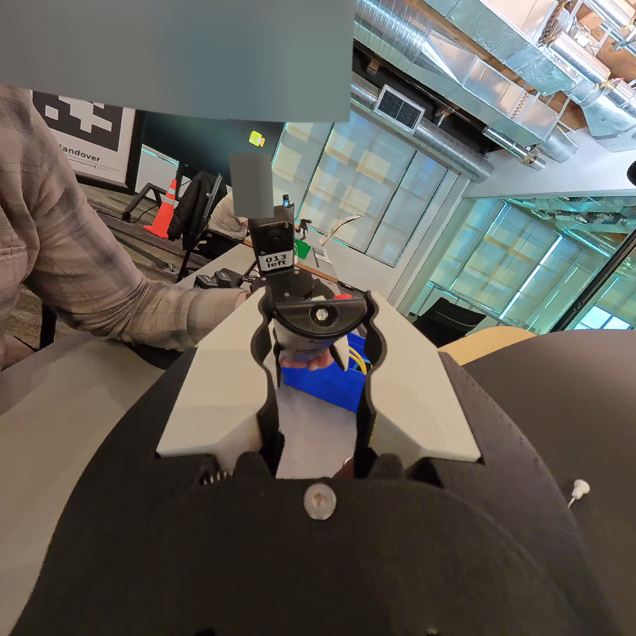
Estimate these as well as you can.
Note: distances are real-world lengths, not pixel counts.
(1) The spot at pixel column 607, row 139 is how far from the spot at pixel column 385, row 27? A rough figure will do.
Solution: 2.3 metres
(2) What is the depth value of the spot at pixel column 533, row 166? A rough figure will do.
Solution: 3.4 metres
(3) How far does the camera sit from the spot at pixel column 385, row 27? A rough figure will do.
Solution: 2.5 metres
(4) Camera-wise, the spot at pixel column 607, row 139 or the spot at pixel column 157, row 492, which is closer?
Solution: The spot at pixel column 157, row 492
(5) Which is farther out, the spot at pixel column 205, row 217 or the spot at pixel column 404, row 377?
Solution: The spot at pixel column 205, row 217
